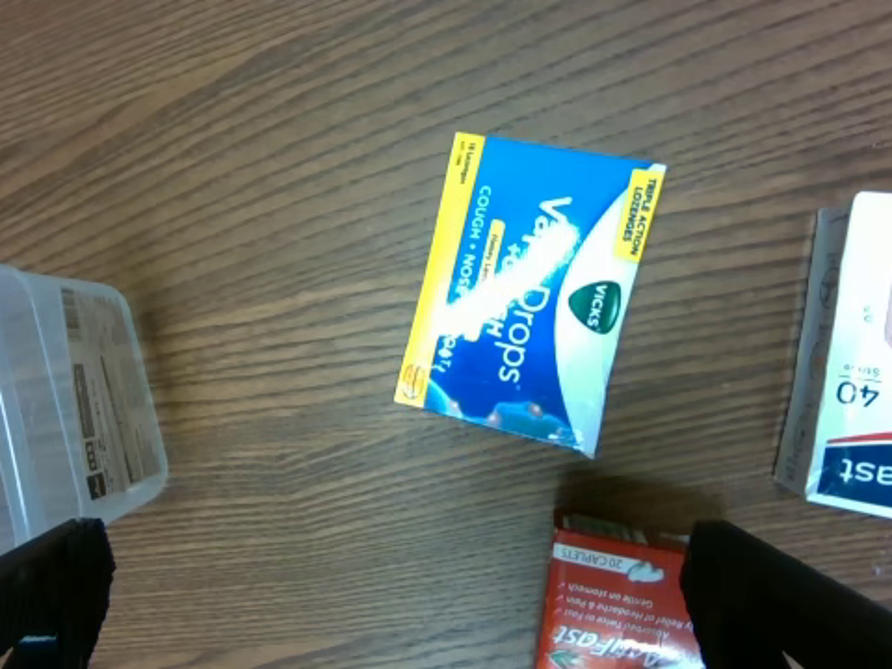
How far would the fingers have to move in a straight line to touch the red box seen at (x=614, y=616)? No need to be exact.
Something like 17 cm.
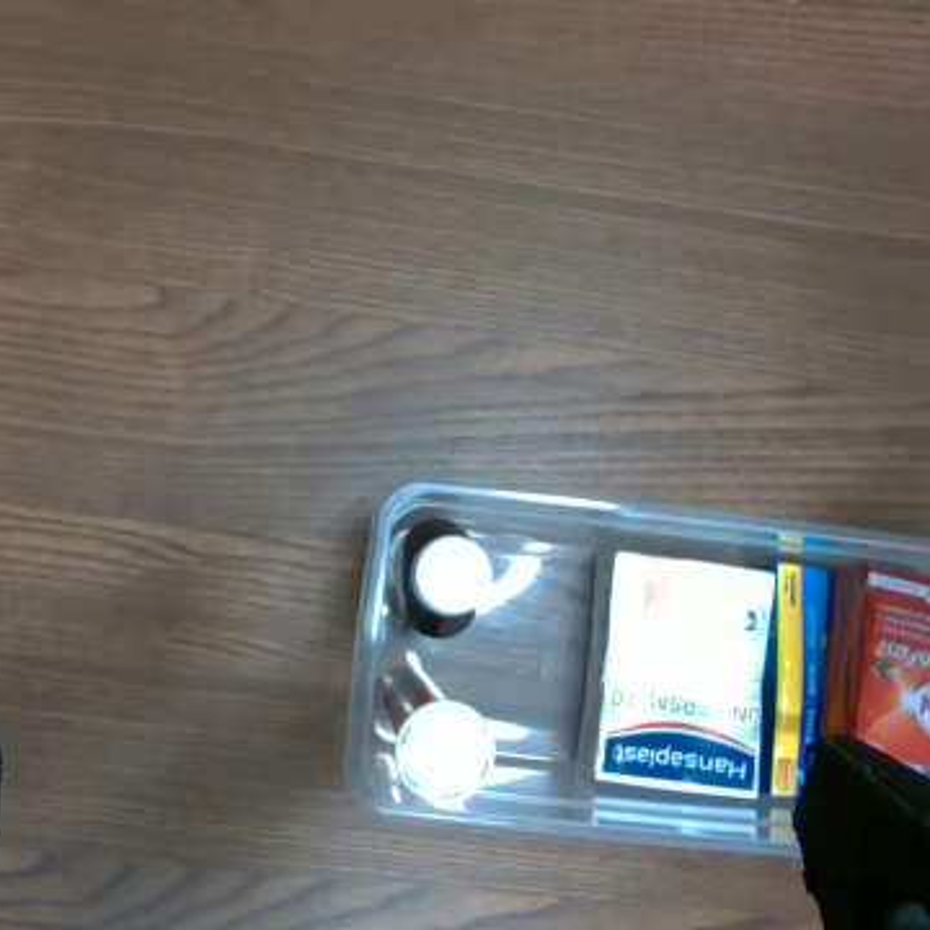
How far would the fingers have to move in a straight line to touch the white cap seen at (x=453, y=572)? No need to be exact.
Something like 22 cm.
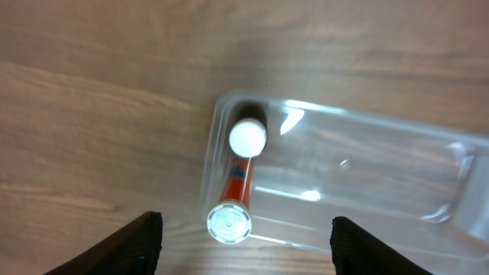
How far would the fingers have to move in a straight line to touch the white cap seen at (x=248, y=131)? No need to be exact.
Something like 11 cm.
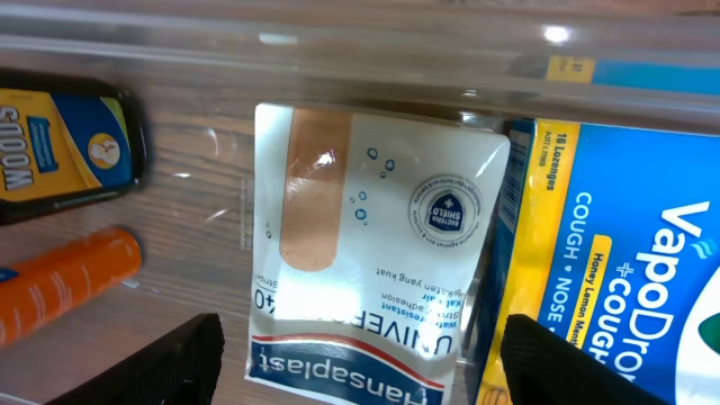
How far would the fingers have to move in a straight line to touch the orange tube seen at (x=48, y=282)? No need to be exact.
Something like 13 cm.
